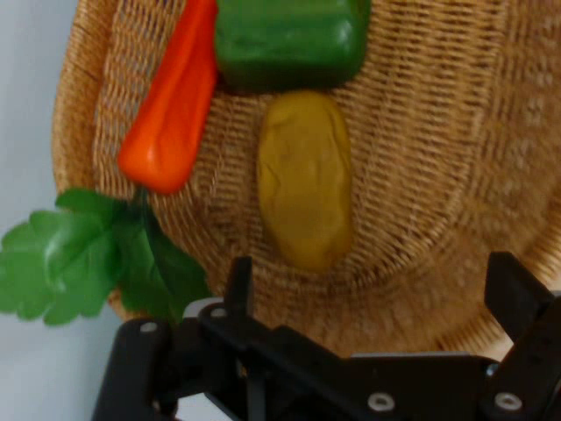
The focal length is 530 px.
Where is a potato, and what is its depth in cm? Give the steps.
Location: (306, 180)
Edges: (303, 92), (303, 270)
Size in the image = 270 - 92 = 178 px
Real size ≈ 9.1 cm
Depth = focal length * real size / size in the image = 530 * 9.1 / 178 = 27.1 cm
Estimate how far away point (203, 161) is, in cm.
33.6
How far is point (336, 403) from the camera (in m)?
0.096
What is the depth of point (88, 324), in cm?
34.3
